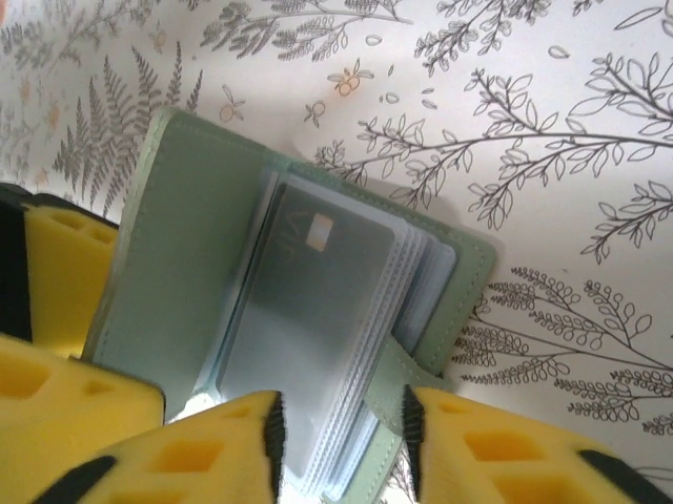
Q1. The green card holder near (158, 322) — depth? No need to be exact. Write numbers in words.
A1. Five inches.

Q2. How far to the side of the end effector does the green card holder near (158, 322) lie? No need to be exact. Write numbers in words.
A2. Two inches to the left.

